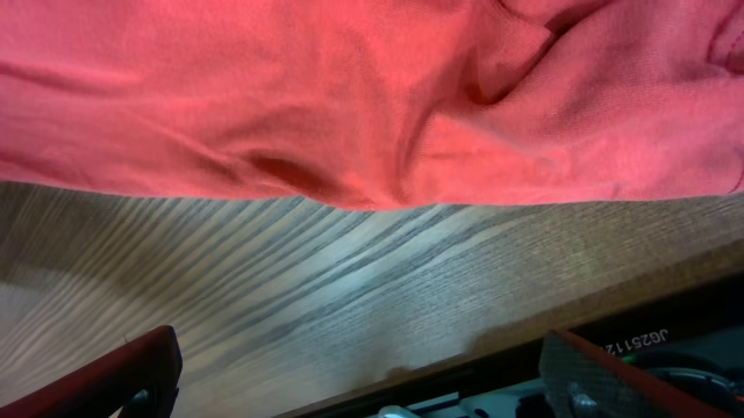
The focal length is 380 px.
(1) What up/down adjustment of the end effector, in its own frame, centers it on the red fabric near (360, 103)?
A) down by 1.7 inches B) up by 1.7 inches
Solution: B)
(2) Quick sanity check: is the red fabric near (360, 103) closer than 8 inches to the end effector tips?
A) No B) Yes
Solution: B)
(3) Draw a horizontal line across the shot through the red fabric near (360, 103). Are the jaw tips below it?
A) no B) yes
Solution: B)
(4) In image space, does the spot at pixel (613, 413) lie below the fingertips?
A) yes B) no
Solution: A)
